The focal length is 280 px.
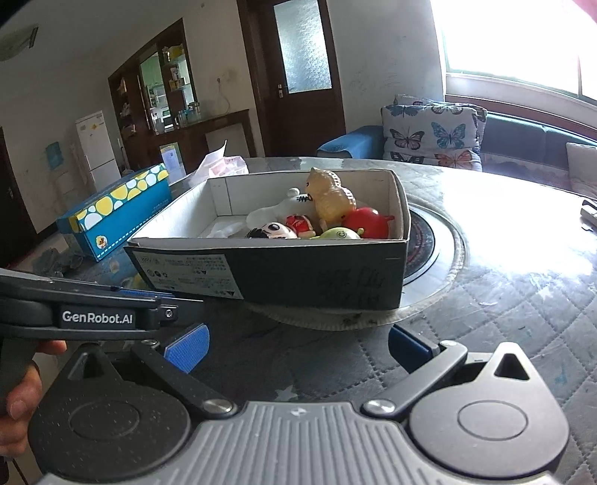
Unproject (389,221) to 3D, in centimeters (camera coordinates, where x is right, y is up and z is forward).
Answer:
(10.2, 4.2, 29.5)

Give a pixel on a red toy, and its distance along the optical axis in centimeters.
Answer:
(368,221), 27.8 centimeters

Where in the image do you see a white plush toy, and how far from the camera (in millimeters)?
[269, 212], 339 millimeters

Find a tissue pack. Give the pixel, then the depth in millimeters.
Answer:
[223, 164], 538 millimeters

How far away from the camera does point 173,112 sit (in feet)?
9.59

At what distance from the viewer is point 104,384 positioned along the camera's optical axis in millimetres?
55

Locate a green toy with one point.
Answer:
[337,234]

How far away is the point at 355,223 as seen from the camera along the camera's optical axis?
0.28 m

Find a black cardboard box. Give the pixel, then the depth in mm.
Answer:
(298, 272), 222 mm

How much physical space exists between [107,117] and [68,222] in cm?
459.6

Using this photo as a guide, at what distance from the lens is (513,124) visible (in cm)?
117.7

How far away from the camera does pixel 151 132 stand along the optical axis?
339.8 cm

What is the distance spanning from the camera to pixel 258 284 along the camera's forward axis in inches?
9.45

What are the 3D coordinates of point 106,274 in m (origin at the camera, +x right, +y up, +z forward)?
(-0.299, -0.023, 0.358)

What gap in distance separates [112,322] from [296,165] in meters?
0.62

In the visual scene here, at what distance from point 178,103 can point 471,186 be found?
3539 mm

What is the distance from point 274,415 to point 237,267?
186 millimetres

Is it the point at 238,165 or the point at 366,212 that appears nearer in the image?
the point at 366,212

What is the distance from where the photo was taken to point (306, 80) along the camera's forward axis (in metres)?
2.23

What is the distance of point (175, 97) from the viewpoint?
2.83 metres

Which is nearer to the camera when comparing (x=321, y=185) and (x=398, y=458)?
(x=398, y=458)

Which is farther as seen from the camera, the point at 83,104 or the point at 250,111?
the point at 83,104
